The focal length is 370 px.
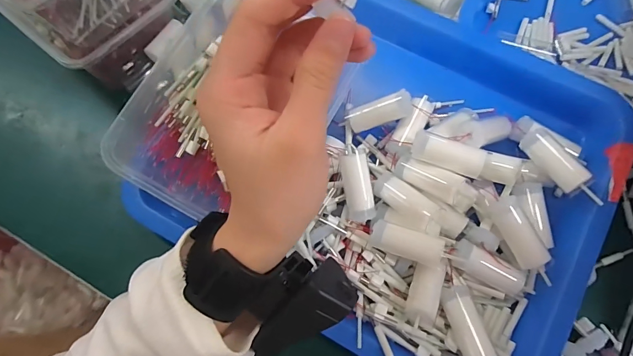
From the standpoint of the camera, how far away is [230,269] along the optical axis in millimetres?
188

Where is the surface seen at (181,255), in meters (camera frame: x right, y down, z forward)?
(-0.074, 0.042, 0.203)

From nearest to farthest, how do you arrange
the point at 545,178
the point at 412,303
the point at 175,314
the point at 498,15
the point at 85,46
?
the point at 175,314
the point at 412,303
the point at 545,178
the point at 85,46
the point at 498,15

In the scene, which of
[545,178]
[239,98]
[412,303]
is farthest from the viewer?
[545,178]

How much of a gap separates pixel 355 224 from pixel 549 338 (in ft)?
0.479

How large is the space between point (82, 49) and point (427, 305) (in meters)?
0.332

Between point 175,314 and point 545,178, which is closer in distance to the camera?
point 175,314

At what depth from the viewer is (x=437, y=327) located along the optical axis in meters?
0.256

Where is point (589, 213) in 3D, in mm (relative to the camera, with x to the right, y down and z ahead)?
(195, 25, 266)

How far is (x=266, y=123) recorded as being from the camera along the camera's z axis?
0.544 feet

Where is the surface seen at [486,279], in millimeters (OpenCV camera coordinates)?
(120, 72, 264)

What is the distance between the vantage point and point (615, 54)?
1.120 ft

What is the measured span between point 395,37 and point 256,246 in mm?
238

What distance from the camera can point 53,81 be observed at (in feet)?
1.200

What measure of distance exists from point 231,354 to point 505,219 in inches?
7.62

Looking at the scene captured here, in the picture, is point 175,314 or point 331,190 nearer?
point 175,314

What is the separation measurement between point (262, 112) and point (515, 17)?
0.302m

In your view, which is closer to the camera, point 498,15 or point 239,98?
point 239,98

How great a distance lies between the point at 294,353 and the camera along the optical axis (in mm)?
269

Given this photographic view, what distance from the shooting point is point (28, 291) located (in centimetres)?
86.8

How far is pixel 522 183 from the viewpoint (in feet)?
0.911

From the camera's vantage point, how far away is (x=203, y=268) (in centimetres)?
19.1

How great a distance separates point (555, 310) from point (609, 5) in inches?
11.81
